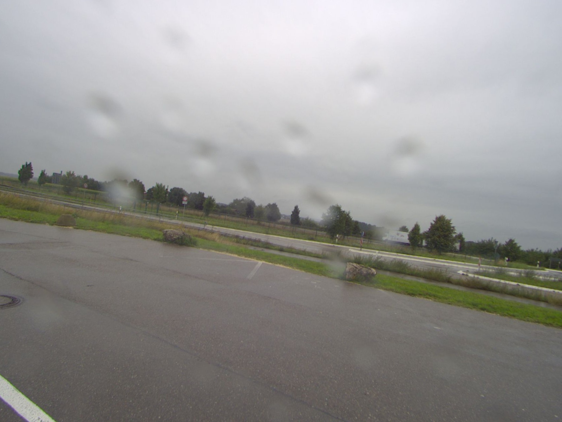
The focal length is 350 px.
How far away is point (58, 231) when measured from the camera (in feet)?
38.4

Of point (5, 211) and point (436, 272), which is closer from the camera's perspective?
point (5, 211)

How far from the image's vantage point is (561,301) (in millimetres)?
18209

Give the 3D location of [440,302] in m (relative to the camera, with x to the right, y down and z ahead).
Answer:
(3.86, 2.13, 8.61)

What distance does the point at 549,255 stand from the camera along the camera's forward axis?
259ft

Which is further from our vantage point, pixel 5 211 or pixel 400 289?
pixel 5 211

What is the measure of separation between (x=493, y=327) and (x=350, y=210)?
70.7 meters

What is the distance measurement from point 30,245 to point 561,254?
94.8 meters

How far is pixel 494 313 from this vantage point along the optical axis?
8.12 meters

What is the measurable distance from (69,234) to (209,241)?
17.1 ft

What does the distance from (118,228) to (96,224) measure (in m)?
1.02

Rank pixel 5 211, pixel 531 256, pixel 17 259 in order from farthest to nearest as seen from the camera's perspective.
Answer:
1. pixel 531 256
2. pixel 5 211
3. pixel 17 259

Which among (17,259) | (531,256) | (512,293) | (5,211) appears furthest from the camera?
(531,256)

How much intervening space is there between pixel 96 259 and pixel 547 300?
2158 cm

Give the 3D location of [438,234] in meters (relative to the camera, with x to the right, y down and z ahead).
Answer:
(22.10, 3.13, 50.23)

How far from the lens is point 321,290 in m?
8.07

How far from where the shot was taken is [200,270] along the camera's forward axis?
828 centimetres

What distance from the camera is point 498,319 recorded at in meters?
7.47

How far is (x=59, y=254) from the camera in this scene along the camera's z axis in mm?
7752

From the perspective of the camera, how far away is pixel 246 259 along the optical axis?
1085cm

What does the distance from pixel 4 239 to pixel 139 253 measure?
3459 millimetres

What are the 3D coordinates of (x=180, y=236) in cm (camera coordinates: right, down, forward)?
(-361, 87, 1225)
